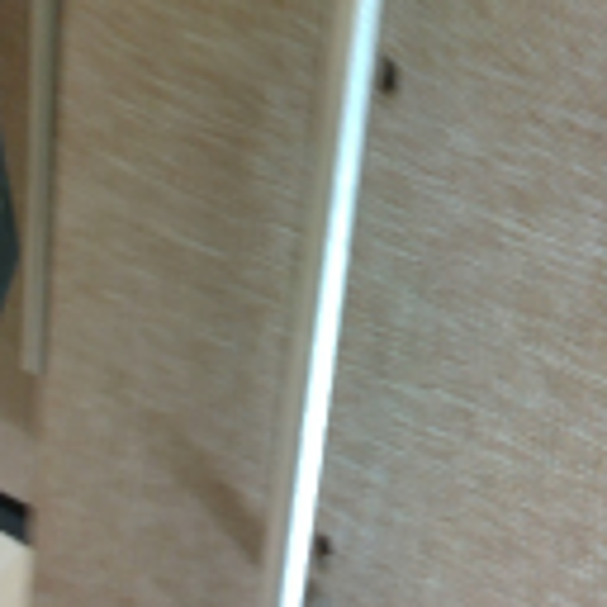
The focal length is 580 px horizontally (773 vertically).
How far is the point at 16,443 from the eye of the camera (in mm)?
414

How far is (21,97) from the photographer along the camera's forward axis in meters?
0.39

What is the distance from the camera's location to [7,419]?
1.355 feet

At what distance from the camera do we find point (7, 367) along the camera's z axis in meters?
0.41
